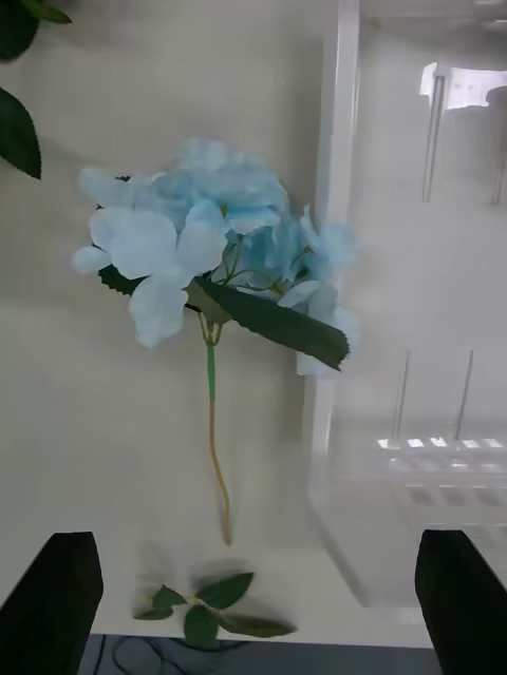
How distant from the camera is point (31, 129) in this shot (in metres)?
0.271

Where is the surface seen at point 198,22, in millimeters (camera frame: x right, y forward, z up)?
(-31, 256, 197)

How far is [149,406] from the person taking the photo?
32.8 cm

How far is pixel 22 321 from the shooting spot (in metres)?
0.310

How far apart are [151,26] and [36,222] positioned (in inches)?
5.80

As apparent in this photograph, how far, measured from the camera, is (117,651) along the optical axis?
135.8cm

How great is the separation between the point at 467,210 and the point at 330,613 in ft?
1.206

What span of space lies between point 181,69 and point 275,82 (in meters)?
0.061

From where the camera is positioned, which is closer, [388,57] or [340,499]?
[388,57]

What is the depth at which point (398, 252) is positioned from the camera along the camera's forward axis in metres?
0.283

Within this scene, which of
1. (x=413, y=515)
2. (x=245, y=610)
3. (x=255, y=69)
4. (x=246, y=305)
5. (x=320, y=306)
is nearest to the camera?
(x=246, y=305)

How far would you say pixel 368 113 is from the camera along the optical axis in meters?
0.260

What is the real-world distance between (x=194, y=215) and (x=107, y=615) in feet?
1.281

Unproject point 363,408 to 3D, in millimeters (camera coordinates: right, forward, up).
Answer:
(88, 315, -53)

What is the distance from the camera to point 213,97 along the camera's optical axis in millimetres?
267

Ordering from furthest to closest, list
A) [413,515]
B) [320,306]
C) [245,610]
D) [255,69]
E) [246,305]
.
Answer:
[245,610] > [413,515] > [255,69] > [320,306] > [246,305]

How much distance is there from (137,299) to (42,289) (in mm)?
142

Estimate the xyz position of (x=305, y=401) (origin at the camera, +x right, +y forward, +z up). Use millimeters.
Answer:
(42, 303, -45)

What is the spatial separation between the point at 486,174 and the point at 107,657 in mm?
1726

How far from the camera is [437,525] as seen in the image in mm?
286

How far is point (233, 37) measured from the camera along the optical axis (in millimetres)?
257

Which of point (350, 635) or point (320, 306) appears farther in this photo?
point (350, 635)
